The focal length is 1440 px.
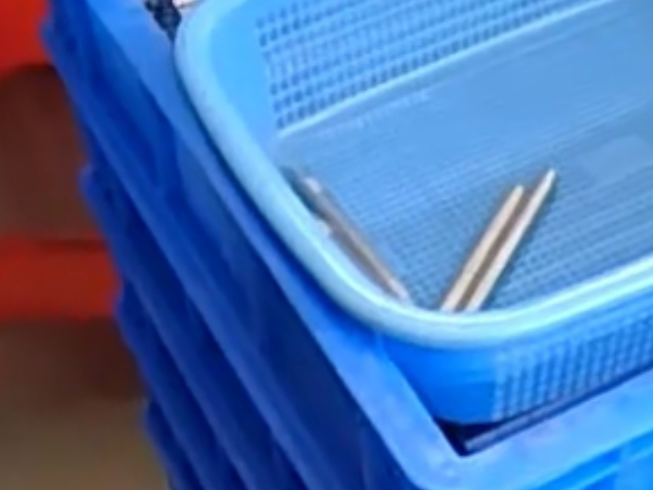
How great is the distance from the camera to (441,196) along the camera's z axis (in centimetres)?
53.2

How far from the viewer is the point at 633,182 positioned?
1.749 ft

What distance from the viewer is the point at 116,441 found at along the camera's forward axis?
104.2cm

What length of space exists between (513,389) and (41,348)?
2.130ft

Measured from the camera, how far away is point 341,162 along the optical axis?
55.2cm

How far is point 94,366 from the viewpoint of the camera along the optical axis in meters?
1.04

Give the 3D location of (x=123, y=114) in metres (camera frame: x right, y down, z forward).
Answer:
(-0.088, -0.057, 0.620)

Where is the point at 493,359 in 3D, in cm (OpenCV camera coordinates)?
(5.0, 3.4, 44.0)

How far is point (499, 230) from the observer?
1.703ft

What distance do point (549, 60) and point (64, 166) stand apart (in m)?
1.03

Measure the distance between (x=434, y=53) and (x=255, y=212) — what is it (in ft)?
0.55

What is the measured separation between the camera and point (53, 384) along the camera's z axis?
104.5cm

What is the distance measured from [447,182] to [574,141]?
51mm

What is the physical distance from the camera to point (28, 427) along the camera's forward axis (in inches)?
41.54

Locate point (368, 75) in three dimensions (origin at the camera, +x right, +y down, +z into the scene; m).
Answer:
(0.017, -0.068, 0.576)

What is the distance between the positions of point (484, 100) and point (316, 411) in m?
0.15

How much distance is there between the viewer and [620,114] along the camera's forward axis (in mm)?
554
